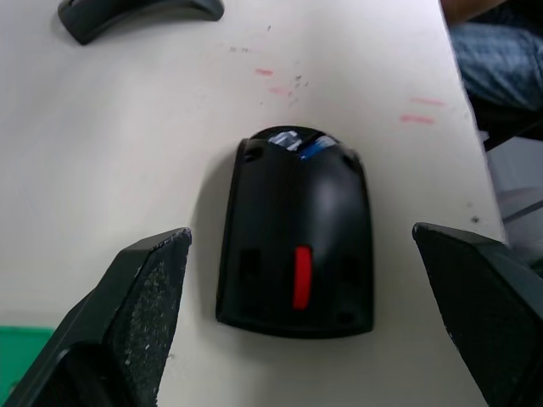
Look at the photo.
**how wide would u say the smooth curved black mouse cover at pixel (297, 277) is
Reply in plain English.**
The smooth curved black mouse cover at pixel (297, 277) is approximately 56 millimetres in width.

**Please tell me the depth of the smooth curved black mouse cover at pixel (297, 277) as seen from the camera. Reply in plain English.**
Along the camera's viewing axis, the smooth curved black mouse cover at pixel (297, 277) is 110 millimetres out.

